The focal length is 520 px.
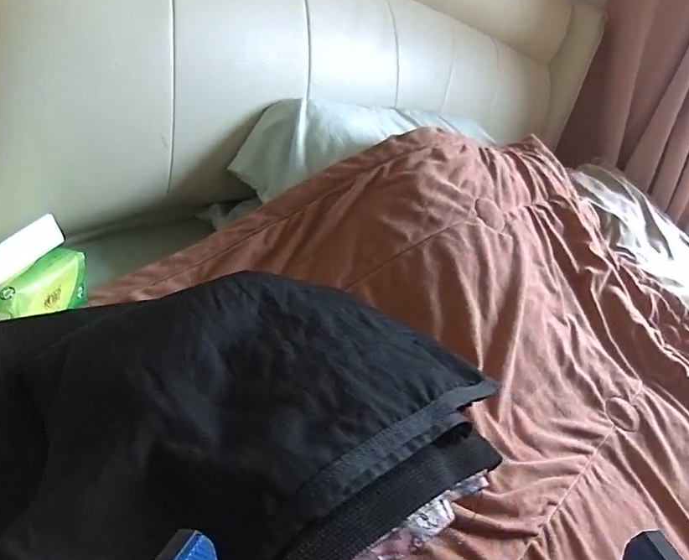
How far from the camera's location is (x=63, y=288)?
44.1 centimetres

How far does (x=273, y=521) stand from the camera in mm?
175

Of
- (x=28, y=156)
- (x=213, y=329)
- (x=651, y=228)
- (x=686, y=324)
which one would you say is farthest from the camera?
(x=651, y=228)

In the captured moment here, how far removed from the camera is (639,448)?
519mm

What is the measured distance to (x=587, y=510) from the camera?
0.422 m

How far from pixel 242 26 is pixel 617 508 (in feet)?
2.292

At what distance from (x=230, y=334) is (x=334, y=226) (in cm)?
32.5

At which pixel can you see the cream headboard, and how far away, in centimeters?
(243, 56), 59.9 centimeters

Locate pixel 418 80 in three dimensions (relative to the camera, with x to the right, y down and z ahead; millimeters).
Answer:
(122, -367, 886)

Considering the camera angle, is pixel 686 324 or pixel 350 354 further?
pixel 686 324

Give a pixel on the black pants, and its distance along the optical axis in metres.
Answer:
(176, 417), 0.206 metres

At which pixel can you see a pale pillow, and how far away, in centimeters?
(327, 136), 64.3 centimeters

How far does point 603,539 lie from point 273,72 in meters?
0.663

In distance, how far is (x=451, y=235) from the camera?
0.582 metres

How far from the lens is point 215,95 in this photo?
0.591 metres

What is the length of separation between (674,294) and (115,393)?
0.936 metres

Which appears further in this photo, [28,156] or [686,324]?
[686,324]

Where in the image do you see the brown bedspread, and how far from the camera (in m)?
(620, 475), 0.481 m

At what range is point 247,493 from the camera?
0.597ft

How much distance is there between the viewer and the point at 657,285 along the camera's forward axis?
33.11 inches

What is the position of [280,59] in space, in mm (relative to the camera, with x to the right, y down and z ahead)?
(-90, -296, 641)

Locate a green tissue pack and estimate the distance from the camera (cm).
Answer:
(25, 287), 38.6 cm
